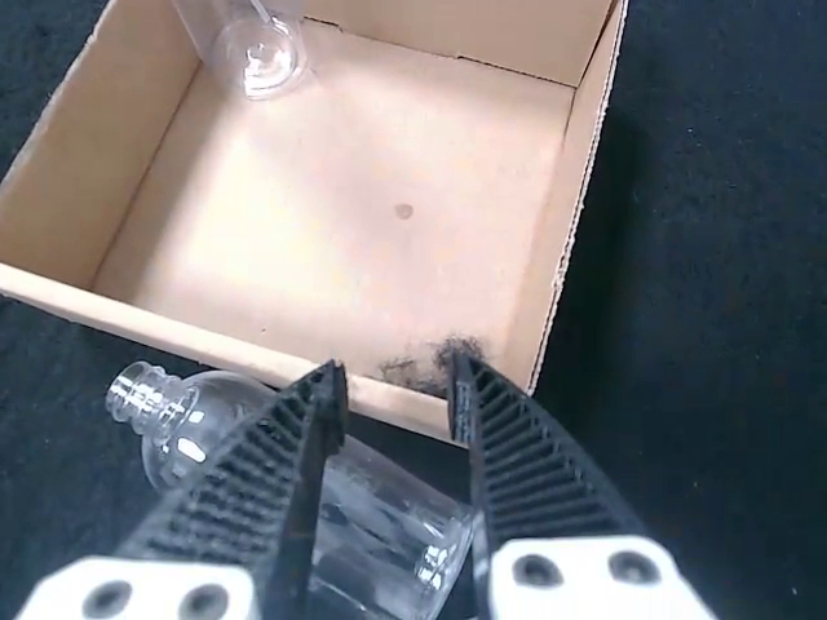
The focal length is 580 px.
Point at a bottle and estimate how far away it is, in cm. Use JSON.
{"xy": [248, 39], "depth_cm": 23.8}
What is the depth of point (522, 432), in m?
0.108
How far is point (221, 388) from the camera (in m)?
0.175
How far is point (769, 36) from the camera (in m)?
0.239
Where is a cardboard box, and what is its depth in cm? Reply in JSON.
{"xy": [368, 218], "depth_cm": 21.9}
